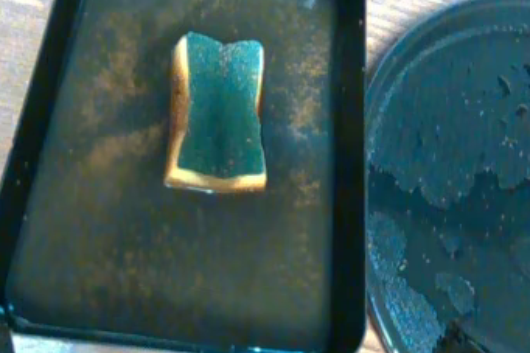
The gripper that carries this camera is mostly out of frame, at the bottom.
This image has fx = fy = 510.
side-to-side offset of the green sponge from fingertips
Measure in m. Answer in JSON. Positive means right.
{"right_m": -0.006}
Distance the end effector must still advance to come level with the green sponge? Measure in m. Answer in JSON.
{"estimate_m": 0.217}
